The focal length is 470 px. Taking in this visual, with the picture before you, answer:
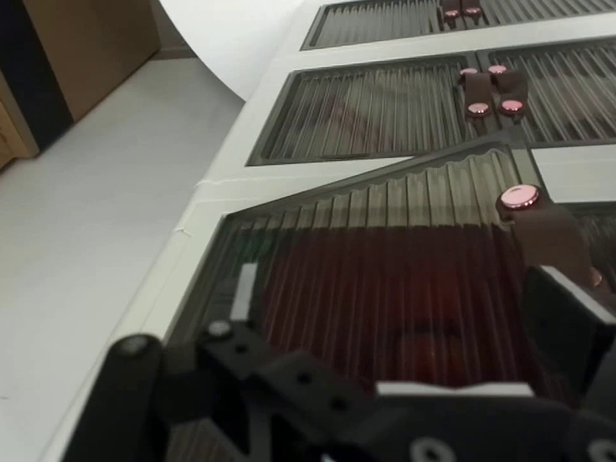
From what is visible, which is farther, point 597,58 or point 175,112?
point 175,112

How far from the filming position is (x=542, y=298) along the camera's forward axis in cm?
14.9

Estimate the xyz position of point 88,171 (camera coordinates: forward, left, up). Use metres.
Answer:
(1.066, 0.500, 0.135)

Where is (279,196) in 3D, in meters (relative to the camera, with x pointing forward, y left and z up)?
(0.345, 0.021, 0.026)

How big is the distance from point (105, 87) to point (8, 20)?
35.8 centimetres

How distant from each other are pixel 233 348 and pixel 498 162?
26.8cm

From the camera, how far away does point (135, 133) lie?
3.934ft

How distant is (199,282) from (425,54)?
36.3 centimetres

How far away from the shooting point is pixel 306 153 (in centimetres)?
39.2

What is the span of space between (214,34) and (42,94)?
0.579 meters

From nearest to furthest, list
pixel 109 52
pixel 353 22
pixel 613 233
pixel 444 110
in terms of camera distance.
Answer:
pixel 613 233 → pixel 444 110 → pixel 353 22 → pixel 109 52

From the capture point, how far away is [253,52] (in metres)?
0.864

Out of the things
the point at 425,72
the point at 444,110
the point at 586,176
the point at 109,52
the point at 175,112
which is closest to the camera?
the point at 586,176

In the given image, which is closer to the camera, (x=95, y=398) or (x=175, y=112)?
(x=95, y=398)

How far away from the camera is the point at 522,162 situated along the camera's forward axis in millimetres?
313

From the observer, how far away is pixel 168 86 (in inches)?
56.60

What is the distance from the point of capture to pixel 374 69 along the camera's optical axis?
508 mm

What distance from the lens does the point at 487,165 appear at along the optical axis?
321 millimetres

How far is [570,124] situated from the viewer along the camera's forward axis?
35.2 centimetres

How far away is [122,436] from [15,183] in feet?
3.901

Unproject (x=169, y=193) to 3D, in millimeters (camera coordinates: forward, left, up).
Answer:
(943, 279, 76)

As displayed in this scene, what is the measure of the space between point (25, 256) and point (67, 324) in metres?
0.230

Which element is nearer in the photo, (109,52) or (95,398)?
(95,398)
